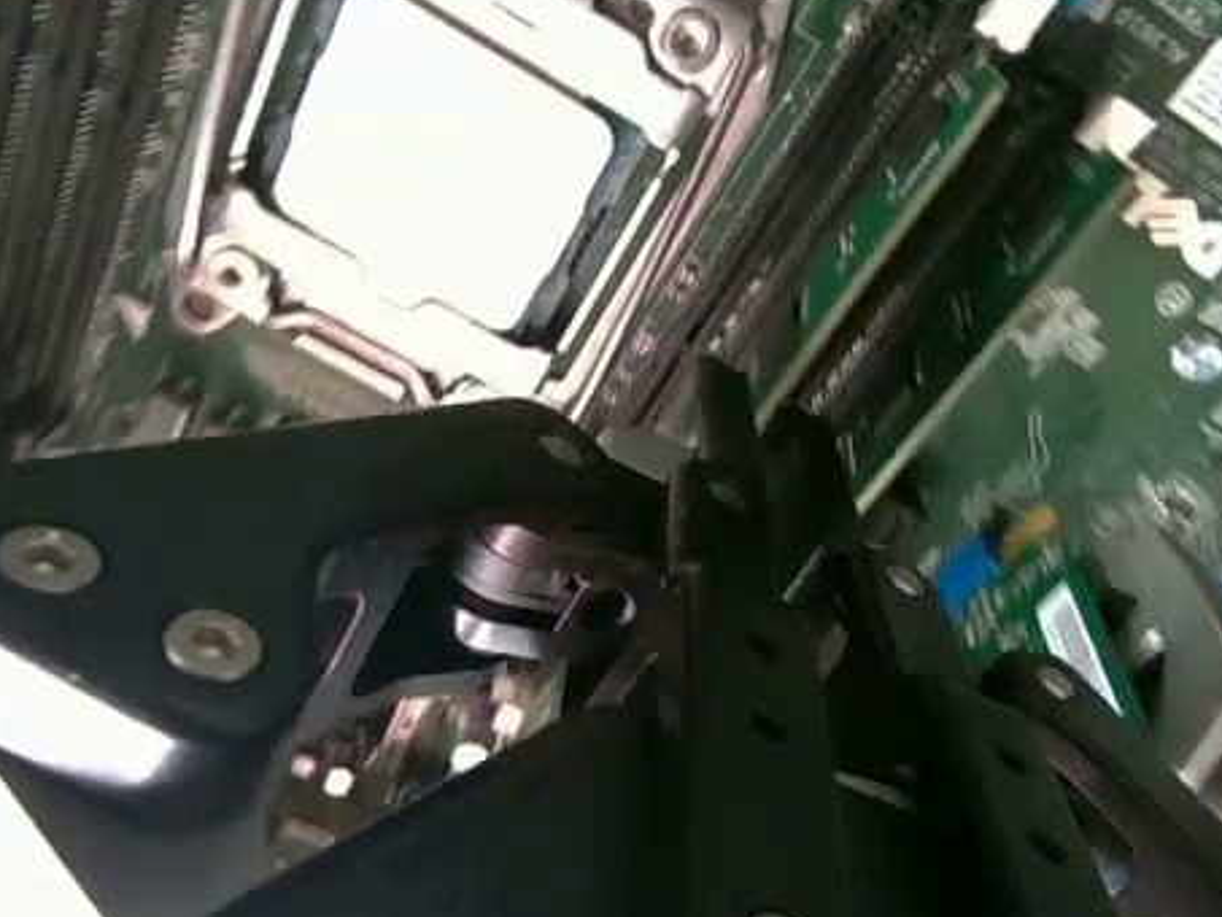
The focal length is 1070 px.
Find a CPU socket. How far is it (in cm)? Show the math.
Position in the image: (497, 111)
Edge pixels: (256, 70), (708, 206)
Apparent span = √((708 - 256)² + (206 - 70)²) = 472 px
Actual span ≈ 7.1 cm
Depth = focal length · actual span / apparent span = 1070 · 7.1 / 472 = 16.1 cm
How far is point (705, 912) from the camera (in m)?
0.066
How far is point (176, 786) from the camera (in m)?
0.070
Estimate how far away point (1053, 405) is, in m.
0.183
